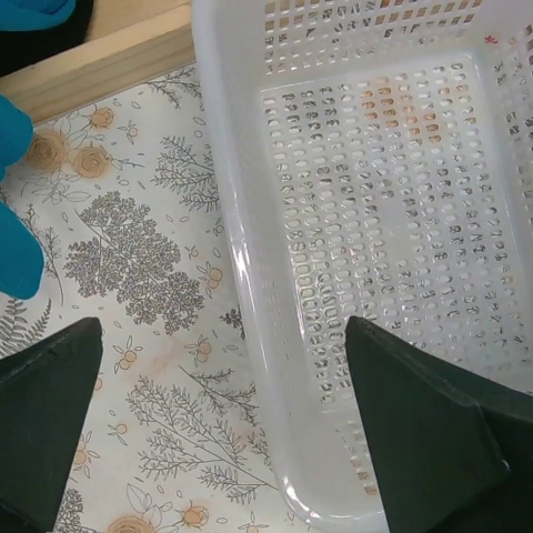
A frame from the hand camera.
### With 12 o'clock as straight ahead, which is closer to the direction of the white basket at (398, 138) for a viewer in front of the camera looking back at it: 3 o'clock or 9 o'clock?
9 o'clock

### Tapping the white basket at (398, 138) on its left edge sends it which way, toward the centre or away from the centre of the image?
Away from the centre

